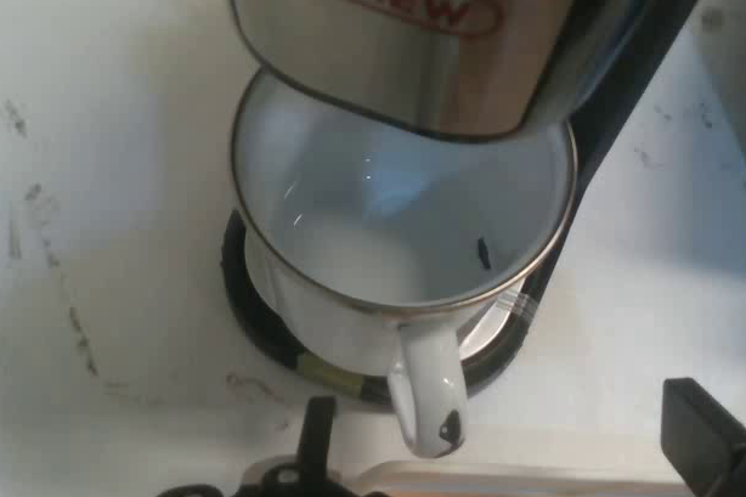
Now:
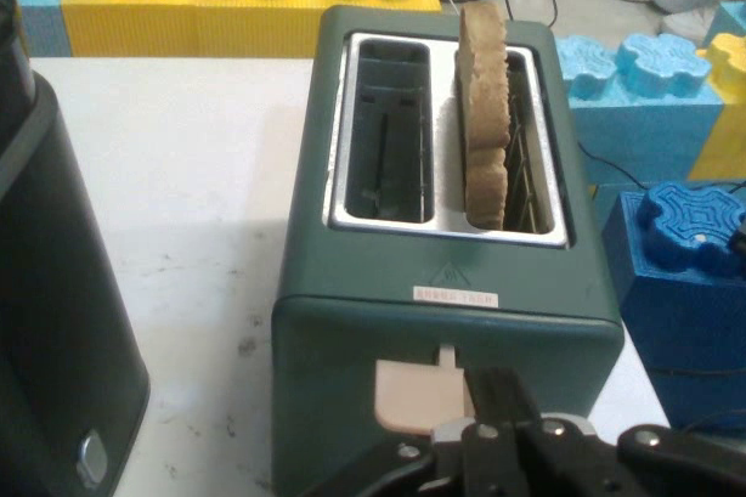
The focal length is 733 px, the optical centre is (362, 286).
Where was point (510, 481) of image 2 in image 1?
on the gripper
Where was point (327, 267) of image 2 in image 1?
out of view
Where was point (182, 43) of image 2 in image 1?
out of view
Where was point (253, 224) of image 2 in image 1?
out of view
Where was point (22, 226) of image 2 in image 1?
out of view
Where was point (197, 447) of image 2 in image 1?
[667, 135]
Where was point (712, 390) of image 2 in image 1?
out of view
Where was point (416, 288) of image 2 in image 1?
out of view
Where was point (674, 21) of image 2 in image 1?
out of view
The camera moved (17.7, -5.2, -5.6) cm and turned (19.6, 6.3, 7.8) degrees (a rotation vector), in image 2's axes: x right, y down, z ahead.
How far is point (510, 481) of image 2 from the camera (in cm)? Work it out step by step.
Same point in image 1: it moves with the camera, so can't triangulate
Estimated depth ≈ 11.9 cm
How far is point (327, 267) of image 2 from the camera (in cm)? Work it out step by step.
Same point in image 1: out of view, so can't triangulate
Estimated depth ≈ 26.9 cm
